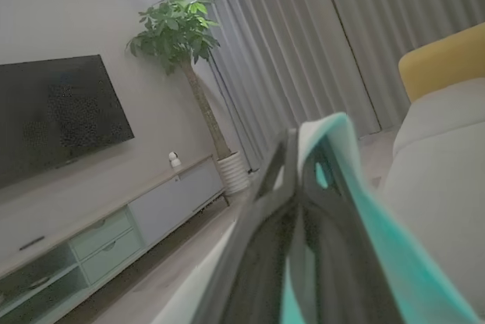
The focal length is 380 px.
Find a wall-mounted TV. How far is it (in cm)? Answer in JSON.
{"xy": [23, 119], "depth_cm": 241.7}
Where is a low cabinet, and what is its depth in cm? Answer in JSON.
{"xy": [110, 251], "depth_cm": 232.5}
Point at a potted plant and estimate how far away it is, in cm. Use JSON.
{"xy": [172, 30], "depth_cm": 356.4}
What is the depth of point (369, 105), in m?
3.99
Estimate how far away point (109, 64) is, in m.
3.25
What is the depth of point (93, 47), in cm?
316.2
